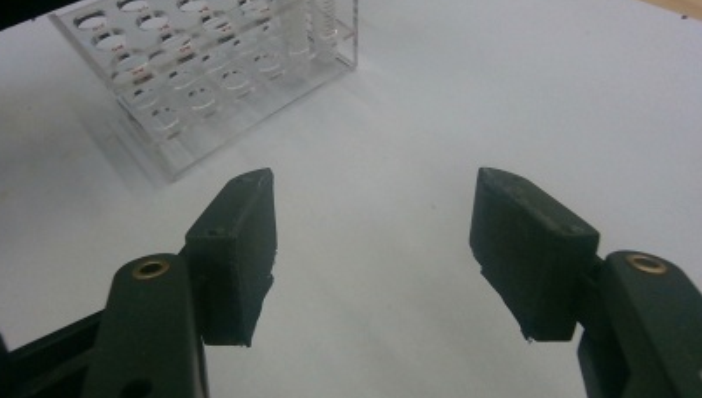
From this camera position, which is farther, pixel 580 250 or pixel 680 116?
pixel 680 116

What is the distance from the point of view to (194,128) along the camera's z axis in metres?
0.240

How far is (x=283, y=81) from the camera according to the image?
25.1 centimetres

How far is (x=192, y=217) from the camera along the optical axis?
21.2 centimetres

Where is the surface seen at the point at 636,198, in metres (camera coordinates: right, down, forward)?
(0.159, 0.000, 0.211)

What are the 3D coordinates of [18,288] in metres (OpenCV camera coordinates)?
(-0.171, 0.046, 0.191)

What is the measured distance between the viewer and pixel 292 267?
0.193m

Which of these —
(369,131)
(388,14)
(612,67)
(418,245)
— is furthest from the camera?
(388,14)

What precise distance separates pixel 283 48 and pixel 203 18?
0.050 metres

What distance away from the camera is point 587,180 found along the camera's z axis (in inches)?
8.63

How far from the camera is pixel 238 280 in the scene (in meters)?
0.075

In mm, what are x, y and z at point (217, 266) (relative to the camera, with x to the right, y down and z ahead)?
(-26, 13, 74)

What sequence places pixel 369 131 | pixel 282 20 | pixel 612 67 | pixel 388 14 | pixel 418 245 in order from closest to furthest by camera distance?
pixel 418 245 < pixel 282 20 < pixel 369 131 < pixel 612 67 < pixel 388 14

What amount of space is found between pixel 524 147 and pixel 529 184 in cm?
15.6

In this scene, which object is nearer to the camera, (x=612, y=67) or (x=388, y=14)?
(x=612, y=67)

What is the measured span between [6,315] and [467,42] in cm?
33.5

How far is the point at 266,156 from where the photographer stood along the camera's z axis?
23.5cm

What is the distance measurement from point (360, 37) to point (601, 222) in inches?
8.39

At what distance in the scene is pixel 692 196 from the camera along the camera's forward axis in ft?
0.694

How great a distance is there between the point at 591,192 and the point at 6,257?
324 millimetres

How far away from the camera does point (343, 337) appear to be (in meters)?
0.173

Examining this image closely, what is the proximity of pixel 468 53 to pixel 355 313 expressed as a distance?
21.5 cm

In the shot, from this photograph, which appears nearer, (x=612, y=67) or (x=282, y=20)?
(x=282, y=20)
